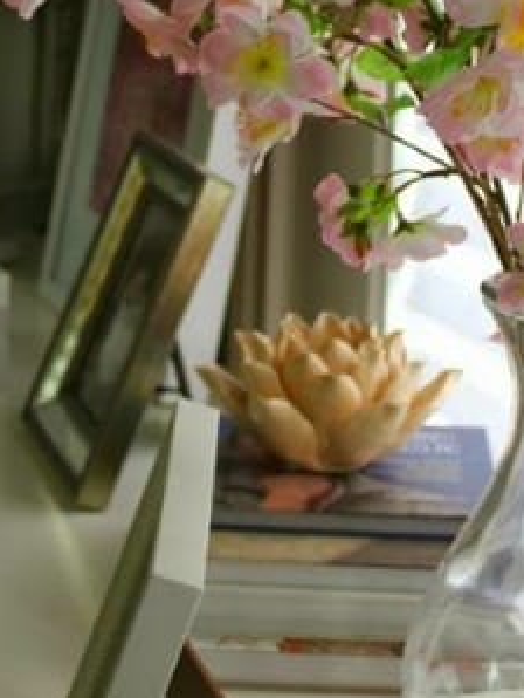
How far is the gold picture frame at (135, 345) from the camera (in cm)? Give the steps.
Opposite edges: (189, 158), (53, 491)
Real span ≈ 23.8 cm
Span in the image = √((189 - 53)² + (491 - 158)²) = 360 px
Focal length ≈ 2230 px
Depth = focal length × real span / span in the image = 2230 × 23.8 / 360 = 147.4 cm
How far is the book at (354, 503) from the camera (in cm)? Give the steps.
Opposite edges: (215, 471), (487, 486)
Real span ≈ 14.8 cm
Span in the image = √((487 - 215)² + (486 - 471)²) = 272 px
Depth = focal length × real span / span in the image = 2230 × 14.8 / 272 = 121.3 cm
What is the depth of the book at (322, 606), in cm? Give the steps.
Opposite edges: (199, 606), (415, 615)
Real span ≈ 11.1 cm
Span in the image = √((415 - 199)² + (615 - 606)²) = 216 px
Depth = focal length × real span / span in the image = 2230 × 11.1 / 216 = 114.6 cm
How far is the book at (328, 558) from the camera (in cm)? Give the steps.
Opposite edges: (208, 553), (439, 563)
Real span ≈ 11.8 cm
Span in the image = √((439 - 208)² + (563 - 553)²) = 231 px
Depth = focal length × real span / span in the image = 2230 × 11.8 / 231 = 113.9 cm
